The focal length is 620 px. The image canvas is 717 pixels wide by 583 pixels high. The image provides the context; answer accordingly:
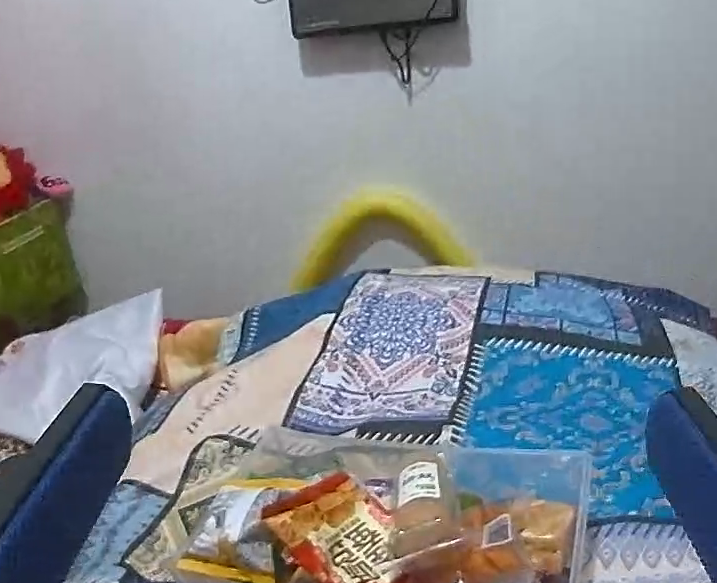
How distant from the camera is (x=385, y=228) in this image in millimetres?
1539

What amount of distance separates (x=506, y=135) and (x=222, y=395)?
998 millimetres

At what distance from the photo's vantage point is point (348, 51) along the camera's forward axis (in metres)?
1.400

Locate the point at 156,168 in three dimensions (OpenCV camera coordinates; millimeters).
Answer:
(-568, -334, 1646)

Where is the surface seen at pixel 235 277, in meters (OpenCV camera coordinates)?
(-0.347, -0.036, 1.726)

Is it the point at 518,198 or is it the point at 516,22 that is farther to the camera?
the point at 518,198

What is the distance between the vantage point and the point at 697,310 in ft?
2.606

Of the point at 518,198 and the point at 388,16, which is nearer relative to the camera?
the point at 388,16

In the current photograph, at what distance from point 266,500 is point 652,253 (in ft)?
4.359

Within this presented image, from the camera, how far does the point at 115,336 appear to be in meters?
1.052

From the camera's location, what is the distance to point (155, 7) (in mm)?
1460

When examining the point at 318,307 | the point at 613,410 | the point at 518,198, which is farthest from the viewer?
the point at 518,198

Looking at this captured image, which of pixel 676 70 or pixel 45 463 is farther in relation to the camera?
pixel 676 70

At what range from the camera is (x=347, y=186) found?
5.056ft

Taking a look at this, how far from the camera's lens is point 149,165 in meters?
1.648

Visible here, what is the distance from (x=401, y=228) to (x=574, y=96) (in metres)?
0.531

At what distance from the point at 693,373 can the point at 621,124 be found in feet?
2.971

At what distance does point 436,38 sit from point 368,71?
183mm

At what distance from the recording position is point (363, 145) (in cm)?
149.0

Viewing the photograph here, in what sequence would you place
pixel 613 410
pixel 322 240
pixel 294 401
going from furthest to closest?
pixel 322 240 > pixel 294 401 > pixel 613 410

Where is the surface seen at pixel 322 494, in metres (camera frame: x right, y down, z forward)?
(-0.023, 0.126, 0.370)

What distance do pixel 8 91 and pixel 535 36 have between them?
157.4 centimetres

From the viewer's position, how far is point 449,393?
1.983 feet
